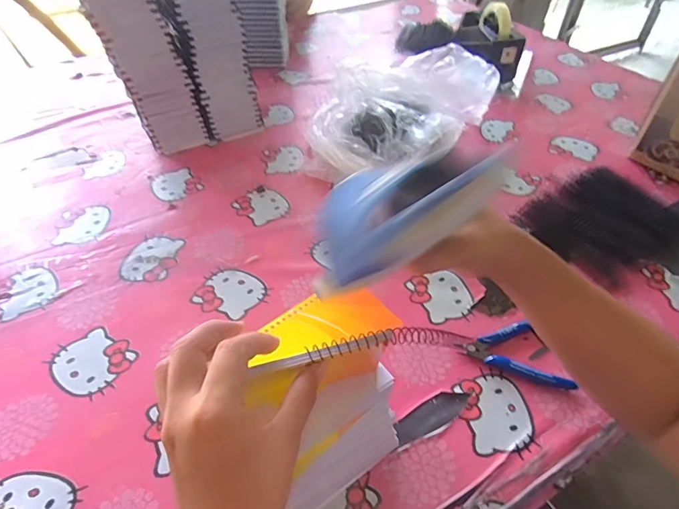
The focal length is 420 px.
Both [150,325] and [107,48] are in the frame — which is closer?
[150,325]

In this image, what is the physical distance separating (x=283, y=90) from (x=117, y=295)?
1.879 ft

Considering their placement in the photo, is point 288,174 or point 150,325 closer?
point 150,325

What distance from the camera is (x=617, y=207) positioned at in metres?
0.597

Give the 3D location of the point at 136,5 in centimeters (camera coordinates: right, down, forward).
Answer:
(-27.6, -34.1, 58.0)

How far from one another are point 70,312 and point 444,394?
0.450m

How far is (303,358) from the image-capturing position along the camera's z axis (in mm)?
274

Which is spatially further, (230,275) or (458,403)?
(230,275)

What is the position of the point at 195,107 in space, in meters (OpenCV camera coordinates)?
(-0.242, -0.247, 0.711)

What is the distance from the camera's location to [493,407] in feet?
1.381

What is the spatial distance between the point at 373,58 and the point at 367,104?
15.86 inches

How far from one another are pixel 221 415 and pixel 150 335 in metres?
0.321

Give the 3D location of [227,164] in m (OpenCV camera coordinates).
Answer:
(-0.191, -0.154, 0.723)

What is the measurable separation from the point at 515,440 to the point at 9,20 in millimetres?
1829

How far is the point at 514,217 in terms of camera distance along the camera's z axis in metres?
0.614

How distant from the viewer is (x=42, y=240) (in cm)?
60.2

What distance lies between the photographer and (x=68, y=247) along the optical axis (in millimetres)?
592

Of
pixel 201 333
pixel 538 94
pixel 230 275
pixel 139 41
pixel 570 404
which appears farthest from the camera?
pixel 538 94

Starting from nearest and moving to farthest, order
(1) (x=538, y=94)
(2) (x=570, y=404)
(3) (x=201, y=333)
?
(3) (x=201, y=333), (2) (x=570, y=404), (1) (x=538, y=94)

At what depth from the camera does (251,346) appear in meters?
0.249

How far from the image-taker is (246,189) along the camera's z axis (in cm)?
67.3

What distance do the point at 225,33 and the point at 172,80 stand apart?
0.363 feet

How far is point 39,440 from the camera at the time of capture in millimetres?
415
